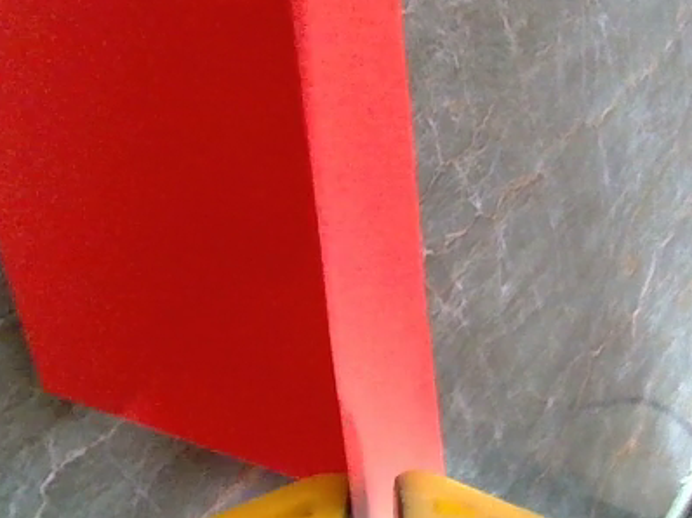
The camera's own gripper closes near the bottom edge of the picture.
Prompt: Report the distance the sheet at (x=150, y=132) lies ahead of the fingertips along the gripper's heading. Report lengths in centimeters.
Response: Roughly 1.0 centimetres ahead of the tips.

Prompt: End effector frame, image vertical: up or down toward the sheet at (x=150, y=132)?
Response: Up, as the camera sees it.

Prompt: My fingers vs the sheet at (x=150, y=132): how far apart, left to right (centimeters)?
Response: My estimate is 2.7 centimetres to the left.

